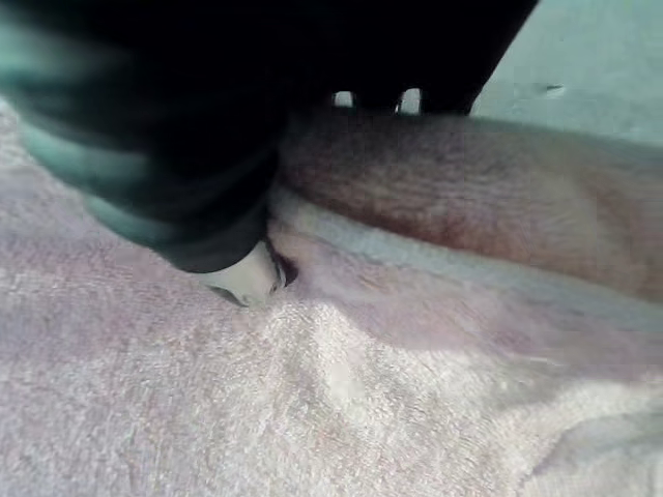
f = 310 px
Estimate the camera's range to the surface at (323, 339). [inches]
about 4 inches

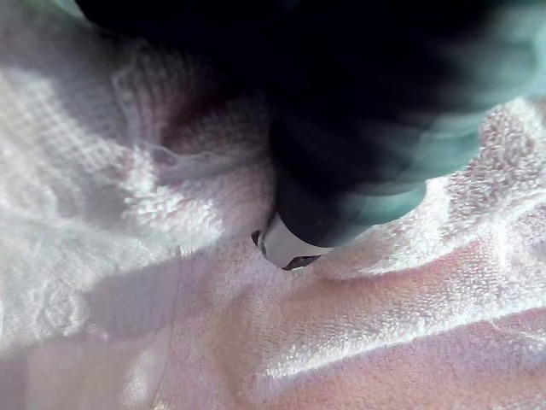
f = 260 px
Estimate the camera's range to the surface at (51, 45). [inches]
about 3 inches

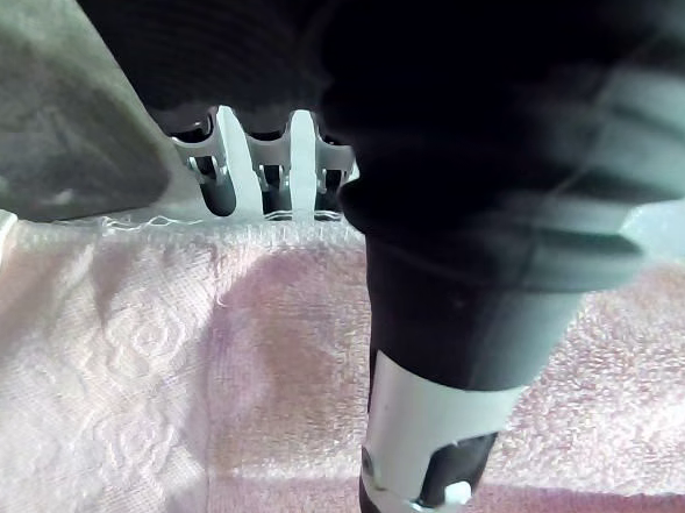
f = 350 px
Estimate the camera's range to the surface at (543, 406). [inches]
about 5 inches

